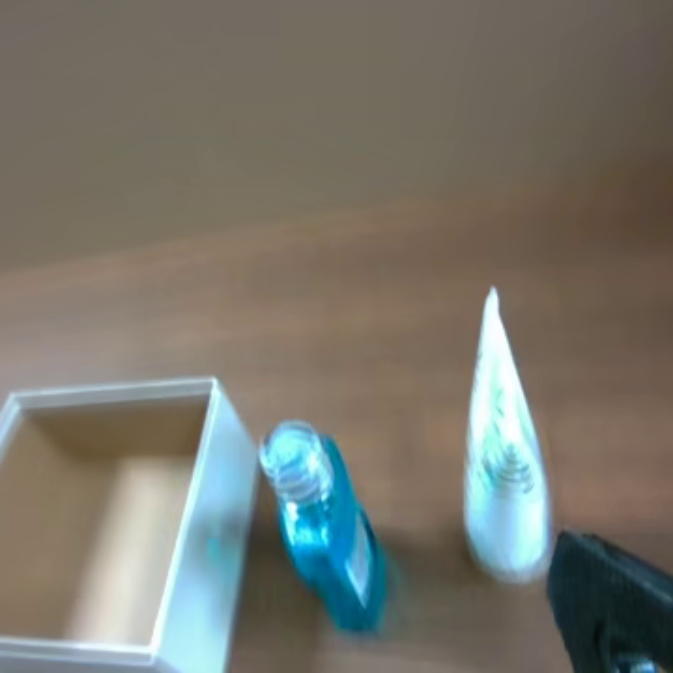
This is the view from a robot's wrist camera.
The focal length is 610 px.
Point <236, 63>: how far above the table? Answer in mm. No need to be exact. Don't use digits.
One hundred ninety-two millimetres.
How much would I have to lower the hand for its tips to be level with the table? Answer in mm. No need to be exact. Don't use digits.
Three hundred thirty-three millimetres.
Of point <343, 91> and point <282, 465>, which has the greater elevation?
Point <282, 465>.
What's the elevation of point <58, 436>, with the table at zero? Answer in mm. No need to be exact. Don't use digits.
Forty-four millimetres.
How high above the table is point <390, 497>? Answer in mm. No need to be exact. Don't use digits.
Zero millimetres.
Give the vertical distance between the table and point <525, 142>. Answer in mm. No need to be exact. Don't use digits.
Forty-four millimetres.
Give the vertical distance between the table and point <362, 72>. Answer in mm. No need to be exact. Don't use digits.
One hundred fifty-four millimetres.
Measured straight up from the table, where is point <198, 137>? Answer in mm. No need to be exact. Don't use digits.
One hundred twenty-five millimetres.
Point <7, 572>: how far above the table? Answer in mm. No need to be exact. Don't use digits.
Twenty-eight millimetres.
